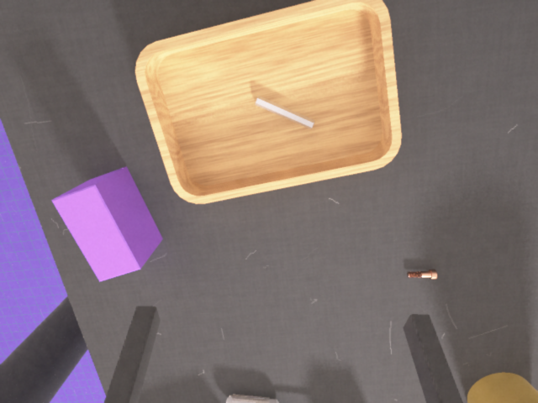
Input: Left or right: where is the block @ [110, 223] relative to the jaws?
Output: left
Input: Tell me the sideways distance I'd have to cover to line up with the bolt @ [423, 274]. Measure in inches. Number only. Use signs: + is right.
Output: 4.6
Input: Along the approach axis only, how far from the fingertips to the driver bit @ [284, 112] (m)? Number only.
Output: 0.150
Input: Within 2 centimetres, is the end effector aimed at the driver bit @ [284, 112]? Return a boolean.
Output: True
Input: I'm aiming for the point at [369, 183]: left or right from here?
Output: right
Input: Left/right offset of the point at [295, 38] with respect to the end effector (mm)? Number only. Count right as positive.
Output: 11
